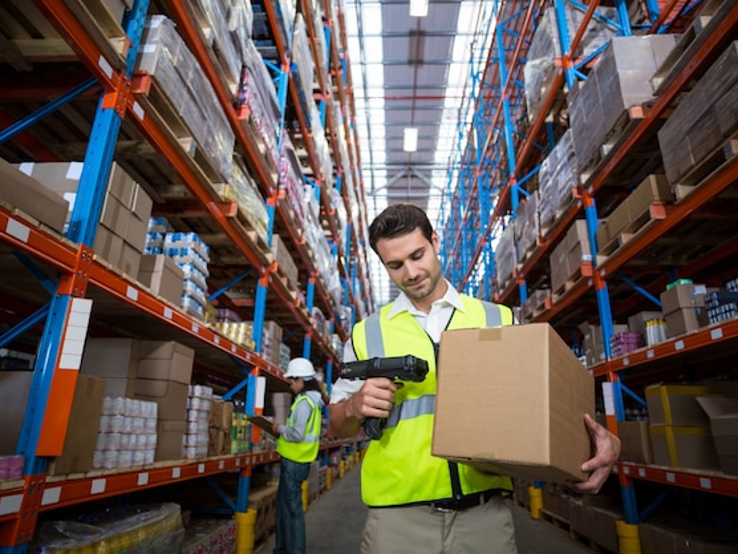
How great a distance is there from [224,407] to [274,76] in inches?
208

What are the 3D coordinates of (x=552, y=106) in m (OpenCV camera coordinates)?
(2.72, -2.51, 6.66)

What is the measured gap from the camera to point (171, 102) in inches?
114

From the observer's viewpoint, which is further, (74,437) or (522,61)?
(522,61)

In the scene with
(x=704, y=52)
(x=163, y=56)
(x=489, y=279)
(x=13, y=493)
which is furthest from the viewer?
(x=489, y=279)

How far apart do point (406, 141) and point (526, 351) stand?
13.4m

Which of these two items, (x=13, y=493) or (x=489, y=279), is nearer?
(x=13, y=493)

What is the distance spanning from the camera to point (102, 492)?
2.20 m

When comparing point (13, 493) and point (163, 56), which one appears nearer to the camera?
point (13, 493)

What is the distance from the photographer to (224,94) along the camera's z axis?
12.8 ft

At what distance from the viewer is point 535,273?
27.6ft

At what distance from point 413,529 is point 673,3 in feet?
18.6

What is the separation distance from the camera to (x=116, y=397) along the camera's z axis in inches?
99.6

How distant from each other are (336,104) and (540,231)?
5.68 meters

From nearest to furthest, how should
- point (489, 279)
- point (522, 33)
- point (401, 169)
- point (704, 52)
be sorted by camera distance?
point (704, 52) → point (522, 33) → point (489, 279) → point (401, 169)

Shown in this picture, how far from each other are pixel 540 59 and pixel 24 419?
24.5 ft

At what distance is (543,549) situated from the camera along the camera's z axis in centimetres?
490

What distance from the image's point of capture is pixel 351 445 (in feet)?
48.7

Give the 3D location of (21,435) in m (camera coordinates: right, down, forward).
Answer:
(-1.41, 0.64, 1.81)

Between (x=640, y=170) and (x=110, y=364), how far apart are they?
5.41 metres

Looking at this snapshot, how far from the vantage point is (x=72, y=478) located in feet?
6.57

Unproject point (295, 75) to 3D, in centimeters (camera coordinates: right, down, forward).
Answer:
(-103, -281, 623)

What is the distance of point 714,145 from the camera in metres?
3.18
